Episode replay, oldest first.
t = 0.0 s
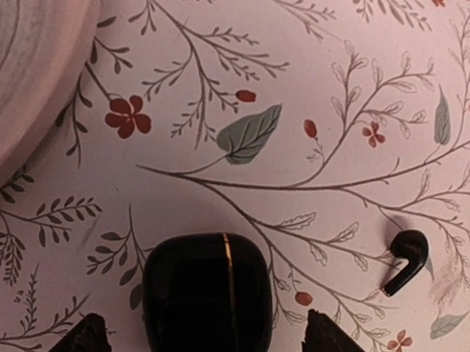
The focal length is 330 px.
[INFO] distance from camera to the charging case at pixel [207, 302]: 99 mm.
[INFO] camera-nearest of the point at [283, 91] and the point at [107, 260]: The point at [107, 260].
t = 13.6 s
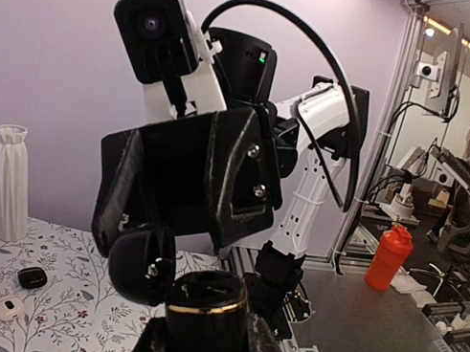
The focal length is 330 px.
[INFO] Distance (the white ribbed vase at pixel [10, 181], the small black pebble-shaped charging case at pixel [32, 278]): 194 mm.
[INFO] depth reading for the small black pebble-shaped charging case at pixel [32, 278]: 484 mm.
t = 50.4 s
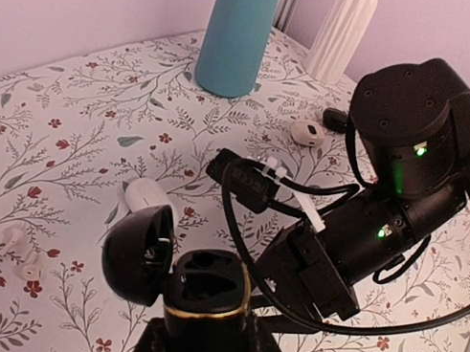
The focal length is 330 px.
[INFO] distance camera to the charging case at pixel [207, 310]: 68 mm.
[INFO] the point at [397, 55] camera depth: 636 mm.
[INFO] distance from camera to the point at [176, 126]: 417 mm.
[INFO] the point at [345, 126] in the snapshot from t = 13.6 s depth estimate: 497 mm.
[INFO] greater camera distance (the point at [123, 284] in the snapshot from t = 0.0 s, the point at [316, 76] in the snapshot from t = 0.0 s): The point at [316, 76] in the snapshot from t = 0.0 s.
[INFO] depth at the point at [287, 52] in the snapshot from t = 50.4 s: 680 mm.
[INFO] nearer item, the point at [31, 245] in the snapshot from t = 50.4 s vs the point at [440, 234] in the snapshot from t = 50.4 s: The point at [31, 245] in the snapshot from t = 50.4 s.
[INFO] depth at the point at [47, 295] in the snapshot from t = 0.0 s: 109 mm.
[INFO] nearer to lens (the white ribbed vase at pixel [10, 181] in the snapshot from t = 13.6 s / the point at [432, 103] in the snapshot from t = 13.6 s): The white ribbed vase at pixel [10, 181] in the snapshot from t = 13.6 s.
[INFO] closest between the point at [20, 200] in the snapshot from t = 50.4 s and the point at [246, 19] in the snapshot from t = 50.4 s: The point at [20, 200] in the snapshot from t = 50.4 s.
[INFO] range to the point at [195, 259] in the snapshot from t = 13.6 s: 735 mm.
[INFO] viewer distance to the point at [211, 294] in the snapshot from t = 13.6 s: 76 mm.
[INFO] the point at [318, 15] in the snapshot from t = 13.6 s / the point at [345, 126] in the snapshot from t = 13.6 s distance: 321 mm.
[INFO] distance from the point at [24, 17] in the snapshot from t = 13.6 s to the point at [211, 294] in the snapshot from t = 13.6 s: 777 mm.
